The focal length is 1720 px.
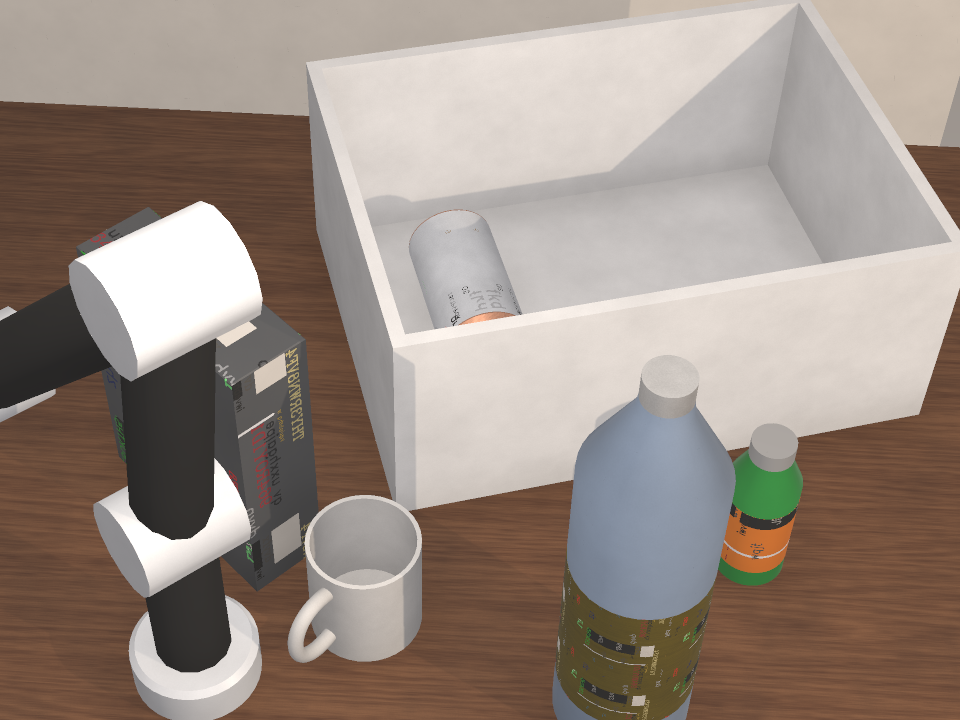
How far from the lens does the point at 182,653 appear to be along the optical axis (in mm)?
1060

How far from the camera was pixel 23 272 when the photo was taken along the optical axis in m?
1.363

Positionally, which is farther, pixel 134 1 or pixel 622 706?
pixel 134 1

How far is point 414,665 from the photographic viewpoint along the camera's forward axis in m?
1.124

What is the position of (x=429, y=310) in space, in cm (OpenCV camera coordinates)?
(-3.8, -3.7, 129.3)

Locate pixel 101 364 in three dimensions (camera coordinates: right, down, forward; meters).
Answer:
(-0.194, 0.002, 0.879)

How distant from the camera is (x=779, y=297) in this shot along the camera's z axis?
1.143 metres

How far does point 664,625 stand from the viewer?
973mm

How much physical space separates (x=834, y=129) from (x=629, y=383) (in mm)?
299

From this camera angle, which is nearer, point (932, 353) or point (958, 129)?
point (932, 353)

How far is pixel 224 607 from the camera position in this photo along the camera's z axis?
106.0cm

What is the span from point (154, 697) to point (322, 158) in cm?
42.4

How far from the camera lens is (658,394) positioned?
2.865ft

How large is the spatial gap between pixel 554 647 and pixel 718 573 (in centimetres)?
13.0

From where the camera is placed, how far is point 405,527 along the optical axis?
3.662 feet

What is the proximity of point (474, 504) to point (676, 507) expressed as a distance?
0.329 metres

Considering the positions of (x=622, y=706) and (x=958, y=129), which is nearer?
(x=622, y=706)
